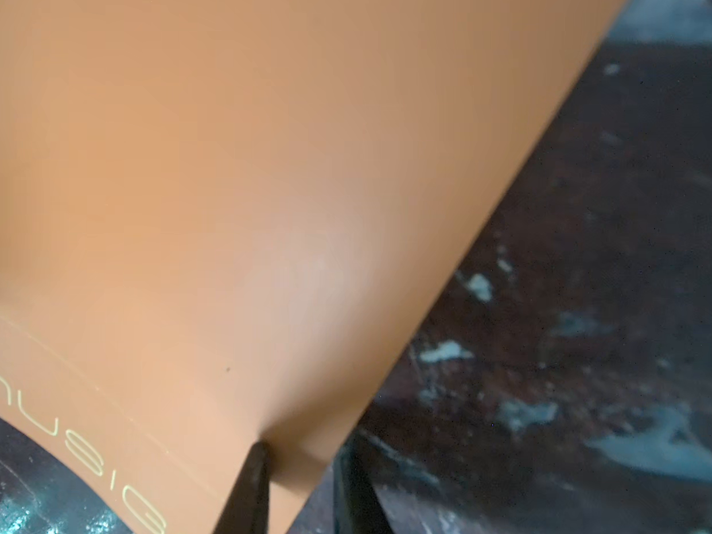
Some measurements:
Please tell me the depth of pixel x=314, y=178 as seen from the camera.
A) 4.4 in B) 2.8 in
B
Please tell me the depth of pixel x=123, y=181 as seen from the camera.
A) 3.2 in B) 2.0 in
A
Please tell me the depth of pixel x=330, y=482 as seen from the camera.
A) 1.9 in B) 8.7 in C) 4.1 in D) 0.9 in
C
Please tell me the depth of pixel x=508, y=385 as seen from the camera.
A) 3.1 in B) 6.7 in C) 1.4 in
A
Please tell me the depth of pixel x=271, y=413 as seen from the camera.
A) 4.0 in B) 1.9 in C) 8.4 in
A
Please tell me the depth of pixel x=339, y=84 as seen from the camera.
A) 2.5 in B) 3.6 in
A
